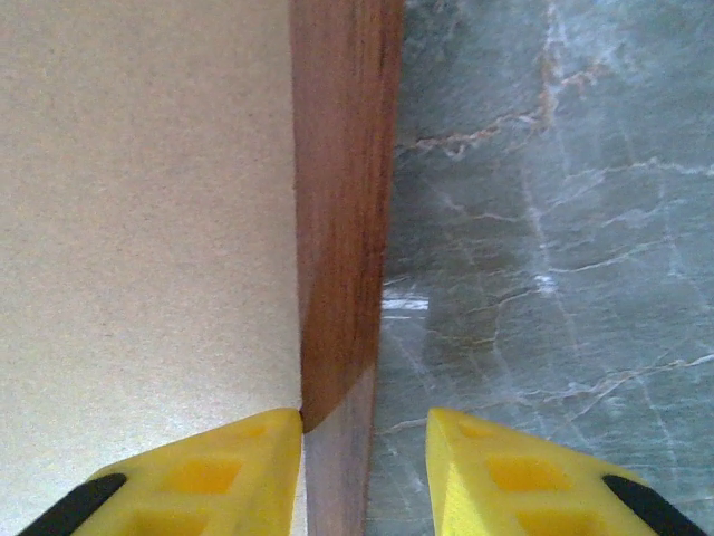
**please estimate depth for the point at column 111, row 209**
0.092 m

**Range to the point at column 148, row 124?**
0.084 m

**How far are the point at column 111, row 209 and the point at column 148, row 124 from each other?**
0.021 m

